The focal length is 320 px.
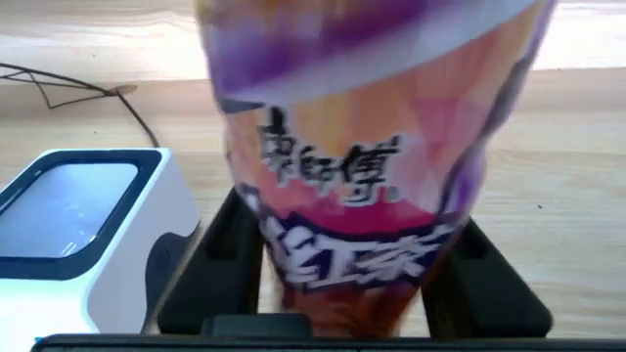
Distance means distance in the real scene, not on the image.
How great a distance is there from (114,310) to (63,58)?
479 mm

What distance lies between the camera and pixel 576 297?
18.0cm

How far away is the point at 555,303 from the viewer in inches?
6.96

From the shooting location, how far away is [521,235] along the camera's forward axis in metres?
0.218

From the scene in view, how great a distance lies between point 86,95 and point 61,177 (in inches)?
14.69

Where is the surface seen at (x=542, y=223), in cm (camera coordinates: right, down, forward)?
(16.5, 3.4, 22.6)

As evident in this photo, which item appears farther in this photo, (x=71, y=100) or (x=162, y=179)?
(x=71, y=100)

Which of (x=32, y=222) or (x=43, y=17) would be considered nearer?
(x=32, y=222)

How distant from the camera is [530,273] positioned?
0.193 m

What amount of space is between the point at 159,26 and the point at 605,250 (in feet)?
1.715

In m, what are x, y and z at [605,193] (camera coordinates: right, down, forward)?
(0.233, 0.014, 0.251)

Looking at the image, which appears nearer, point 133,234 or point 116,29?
point 133,234

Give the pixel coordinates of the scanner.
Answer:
(77,225)

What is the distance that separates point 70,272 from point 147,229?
0.132ft

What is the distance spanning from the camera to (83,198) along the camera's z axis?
0.602 ft

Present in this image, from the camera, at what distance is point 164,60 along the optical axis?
45.6cm

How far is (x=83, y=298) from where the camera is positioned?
134 mm

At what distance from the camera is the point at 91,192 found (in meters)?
0.185
